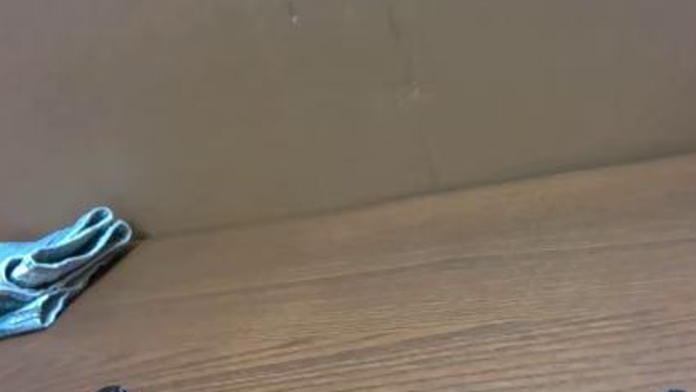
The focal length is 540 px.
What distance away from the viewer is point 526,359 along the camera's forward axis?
351mm

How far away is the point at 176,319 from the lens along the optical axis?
551mm

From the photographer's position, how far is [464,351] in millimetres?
378

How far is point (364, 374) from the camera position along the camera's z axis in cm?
38.9

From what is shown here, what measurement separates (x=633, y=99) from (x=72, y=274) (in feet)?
2.196

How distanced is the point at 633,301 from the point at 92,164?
671mm

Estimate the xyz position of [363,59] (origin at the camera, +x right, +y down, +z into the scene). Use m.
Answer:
(0.018, -0.146, 0.587)

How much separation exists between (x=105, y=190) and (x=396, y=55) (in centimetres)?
44.9

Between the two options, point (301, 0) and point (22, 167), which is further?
point (22, 167)

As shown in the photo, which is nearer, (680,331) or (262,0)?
(680,331)

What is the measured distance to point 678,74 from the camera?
1.704 ft

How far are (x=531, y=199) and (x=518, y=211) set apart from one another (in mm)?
27

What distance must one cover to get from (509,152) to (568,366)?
313mm

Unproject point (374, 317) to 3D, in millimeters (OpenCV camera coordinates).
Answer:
(23, 102, 450)

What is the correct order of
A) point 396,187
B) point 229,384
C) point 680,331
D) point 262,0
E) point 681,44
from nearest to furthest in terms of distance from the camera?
1. point 680,331
2. point 229,384
3. point 681,44
4. point 262,0
5. point 396,187

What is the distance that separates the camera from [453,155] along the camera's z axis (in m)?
0.620

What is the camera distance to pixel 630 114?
54.9cm

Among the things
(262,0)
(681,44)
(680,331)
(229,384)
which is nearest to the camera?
(680,331)

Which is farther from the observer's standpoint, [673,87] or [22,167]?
[22,167]

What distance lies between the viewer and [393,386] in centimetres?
36.9

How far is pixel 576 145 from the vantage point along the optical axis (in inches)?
22.79

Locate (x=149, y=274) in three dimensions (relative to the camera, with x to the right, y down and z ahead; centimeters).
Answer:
(-23.9, 9.6, 67.3)

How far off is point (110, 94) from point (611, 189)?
22.99 inches
